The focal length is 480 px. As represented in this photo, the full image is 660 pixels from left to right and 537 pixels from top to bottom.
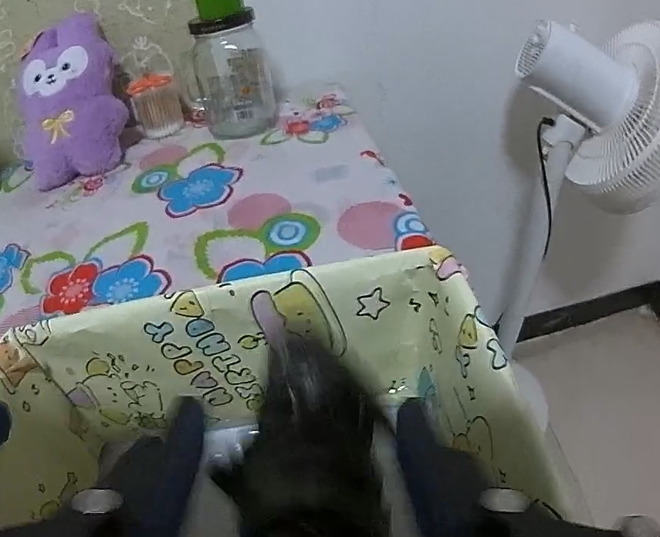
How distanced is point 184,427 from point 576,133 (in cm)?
64.0

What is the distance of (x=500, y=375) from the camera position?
13.8 cm

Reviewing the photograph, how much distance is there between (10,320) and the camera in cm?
32.9

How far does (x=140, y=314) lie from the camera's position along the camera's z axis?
0.579ft

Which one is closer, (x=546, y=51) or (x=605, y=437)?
(x=546, y=51)

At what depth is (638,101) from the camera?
0.490m

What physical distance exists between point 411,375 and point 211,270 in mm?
185

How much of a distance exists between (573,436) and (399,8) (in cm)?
94.4

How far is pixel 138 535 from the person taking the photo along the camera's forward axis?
0.066 meters

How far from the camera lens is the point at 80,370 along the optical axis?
0.612ft

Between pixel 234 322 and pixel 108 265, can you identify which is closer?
pixel 234 322

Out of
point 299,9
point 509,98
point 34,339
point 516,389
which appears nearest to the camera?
point 516,389

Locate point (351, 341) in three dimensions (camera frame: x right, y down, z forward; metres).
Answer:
(0.009, 0.030, 0.198)

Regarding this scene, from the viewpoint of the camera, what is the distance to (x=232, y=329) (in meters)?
0.187

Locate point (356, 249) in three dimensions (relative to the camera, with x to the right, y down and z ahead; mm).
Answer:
(19, -14, 346)

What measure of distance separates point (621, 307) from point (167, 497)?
4.504ft

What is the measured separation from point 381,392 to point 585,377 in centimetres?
106.2

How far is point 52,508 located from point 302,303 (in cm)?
14.2

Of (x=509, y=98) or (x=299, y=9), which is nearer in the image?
(x=299, y=9)

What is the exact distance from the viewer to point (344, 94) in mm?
593

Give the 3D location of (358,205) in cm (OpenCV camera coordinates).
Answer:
(2.4, -5.2, 39.1)

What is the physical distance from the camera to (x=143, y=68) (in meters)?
0.574

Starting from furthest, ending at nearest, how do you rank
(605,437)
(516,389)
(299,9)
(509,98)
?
(605,437) > (509,98) > (299,9) > (516,389)
